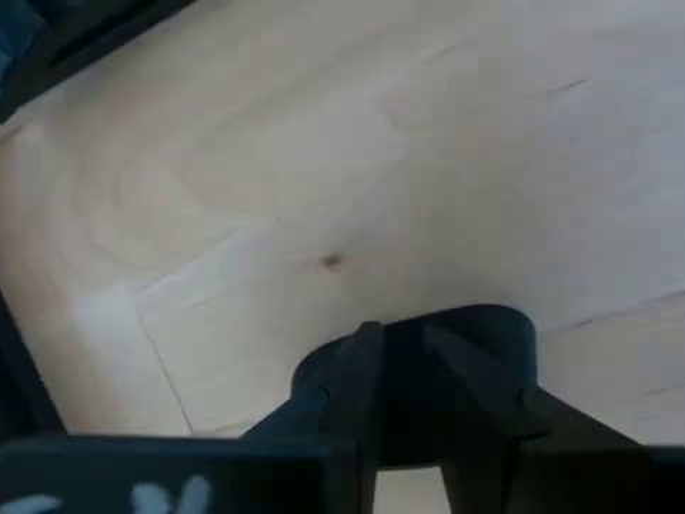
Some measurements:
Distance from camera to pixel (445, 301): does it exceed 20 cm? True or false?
False.
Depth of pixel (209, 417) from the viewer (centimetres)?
Around 12.3 cm.
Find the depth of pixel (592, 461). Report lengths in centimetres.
Around 4.1 cm.
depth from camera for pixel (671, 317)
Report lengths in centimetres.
Around 9.4 cm.
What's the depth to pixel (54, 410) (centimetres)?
Around 13.5 cm.
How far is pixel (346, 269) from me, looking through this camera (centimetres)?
Around 10.8 cm.
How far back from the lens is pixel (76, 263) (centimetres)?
Around 12.4 cm.
